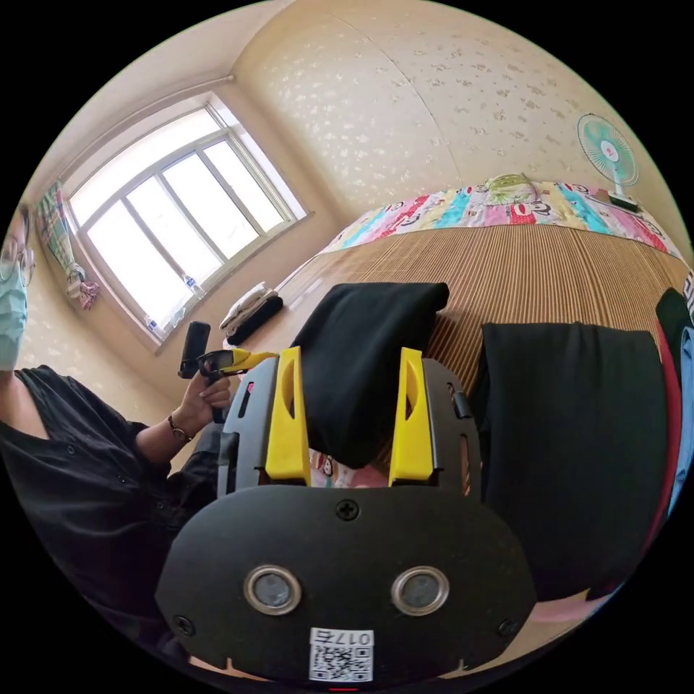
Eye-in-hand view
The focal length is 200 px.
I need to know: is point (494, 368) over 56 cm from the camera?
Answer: No.
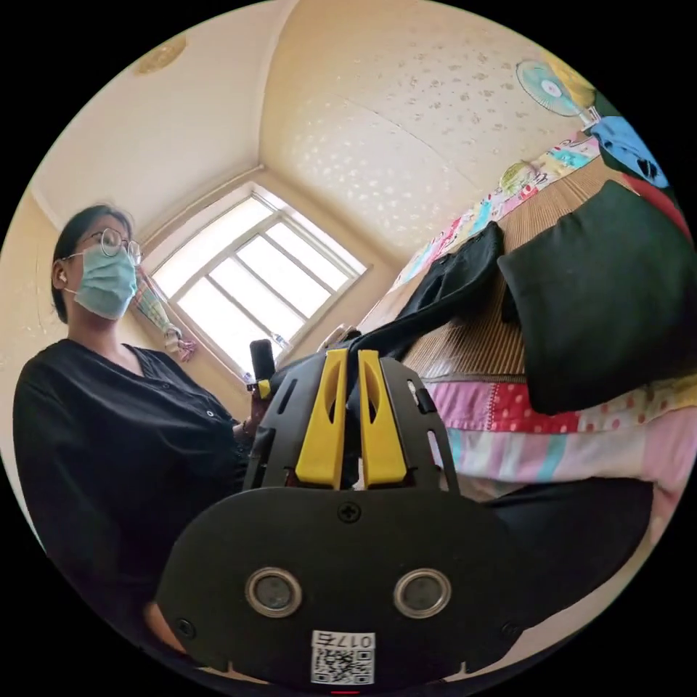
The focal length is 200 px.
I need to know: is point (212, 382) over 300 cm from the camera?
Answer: No.
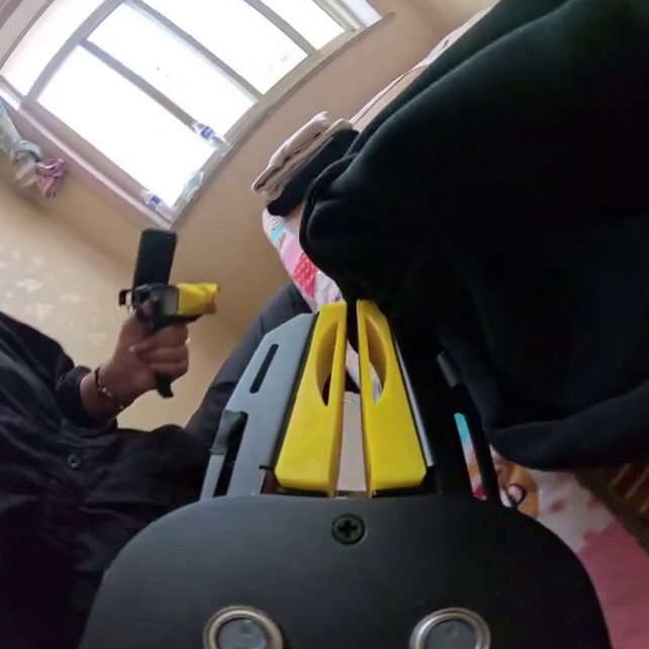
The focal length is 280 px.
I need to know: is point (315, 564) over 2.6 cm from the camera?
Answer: Yes.
